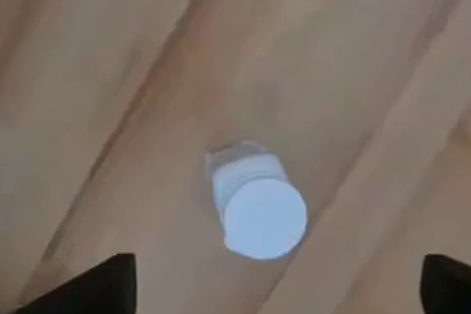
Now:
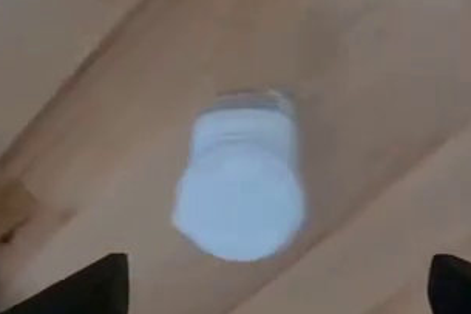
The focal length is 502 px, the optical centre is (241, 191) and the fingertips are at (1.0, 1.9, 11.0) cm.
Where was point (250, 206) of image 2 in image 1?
[275, 218]
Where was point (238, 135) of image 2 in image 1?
[255, 173]
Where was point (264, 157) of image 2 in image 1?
[275, 183]
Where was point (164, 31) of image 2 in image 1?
[156, 118]
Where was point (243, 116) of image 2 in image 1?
[251, 161]
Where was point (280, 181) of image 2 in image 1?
[292, 196]
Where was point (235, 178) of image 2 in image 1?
[262, 203]
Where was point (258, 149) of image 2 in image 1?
[270, 179]
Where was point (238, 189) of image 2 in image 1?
[265, 209]
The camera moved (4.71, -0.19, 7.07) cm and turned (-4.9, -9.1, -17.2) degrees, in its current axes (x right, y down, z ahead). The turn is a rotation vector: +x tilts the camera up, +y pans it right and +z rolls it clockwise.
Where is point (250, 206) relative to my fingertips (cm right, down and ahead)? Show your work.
In image 1: (275, 218)
Lens distortion: small
Corrected for the turn = (275, 218) rotated by (4.9, 9.1, 17.2) degrees = (352, 197)
Disparity in x = 352 - 250 = 102 px
Pixels from centre = 352 - 241 = 111 px
Depth = (focal length · move right - pixels from centre · move ahead) / disparity = (502 · 4.71 - 111 · 7.07) / 102 = (2364.42 - 784.77) / 102 = 1579.65 / 102 = 15.5 cm
Right of the camera = (x - centre x) · depth / focal length = (250 - 241) · 15.5 / 502 = 0.3 cm
Down from the camera = (y - centre y) · depth / focal length = (206 - 191) · 15.5 / 502 = 0.5 cm
Offset = (right, down, depth) - fingertips = (0.3, 0.5, 15.5) - (1.0, 1.9, 11.0) = (-0.7, -1.4, 4.5) cm
Would closing now pinch that exact spot? no
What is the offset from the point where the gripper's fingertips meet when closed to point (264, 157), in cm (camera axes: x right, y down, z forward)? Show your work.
In image 1: (275, 183)
Lens distortion: small
Corrected for the turn = (275, 183) rotated by (4.9, 9.1, 17.2) degrees = (363, 163)
Disparity in x = 363 - 264 = 99 px
Pixels from centre = 363 - 241 = 122 px
Depth = (focal length · move right - pixels from centre · move ahead) / disparity = (502 · 4.71 - 122 · 7.07) / 99 = (2364.42 - 862.54) / 99 = 1501.88 / 99 = 15.2 cm
Right of the camera = (x - centre x) · depth / focal length = (264 - 241) · 15.2 / 502 = 0.7 cm
Down from the camera = (y - centre y) · depth / focal length = (157 - 191) · 15.2 / 502 = -1.0 cm
Offset = (right, down, depth) - fingertips = (0.7, -1.0, 15.2) - (1.0, 1.9, 11.0) = (-0.3, -2.9, 4.2) cm
Would closing now pinch that exact spot? no
